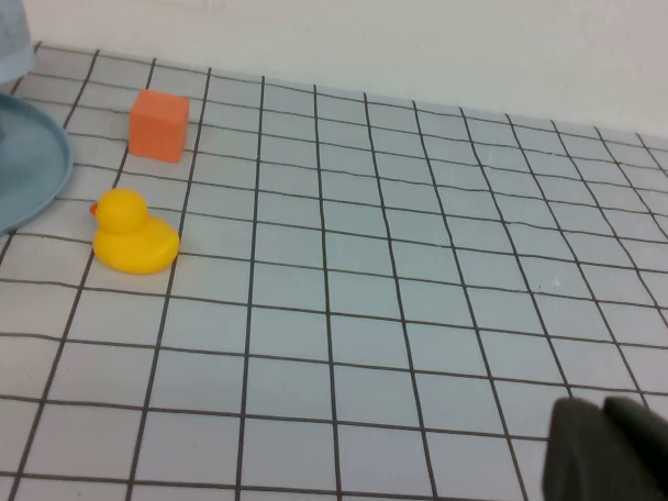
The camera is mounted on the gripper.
depth of the yellow duck @ x=133, y=233: 35.8 centimetres
measured distance the yellow duck @ x=133, y=233 to point x=276, y=42: 25.5 centimetres
3D dist point x=230, y=252 to point x=341, y=203: 9.7 centimetres
3D dist point x=126, y=437 to point x=593, y=369: 26.6 centimetres
